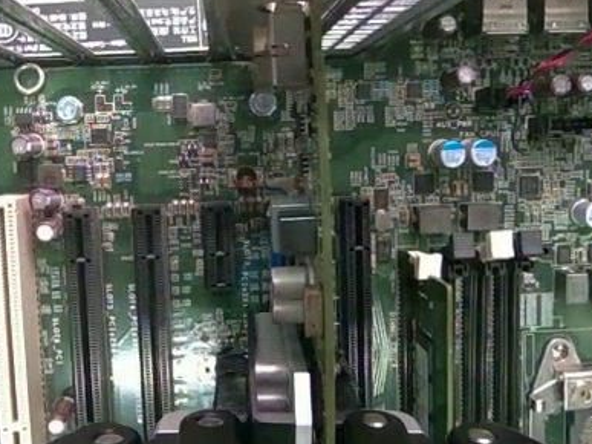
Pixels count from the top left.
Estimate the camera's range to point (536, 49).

Point (536, 49) sits about 0.189 meters away.

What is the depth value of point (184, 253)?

Approximately 0.185 meters.

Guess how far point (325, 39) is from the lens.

Somewhere near 0.150 meters.

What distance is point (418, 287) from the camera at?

Around 0.182 meters.

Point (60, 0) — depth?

0.103 meters, roughly.

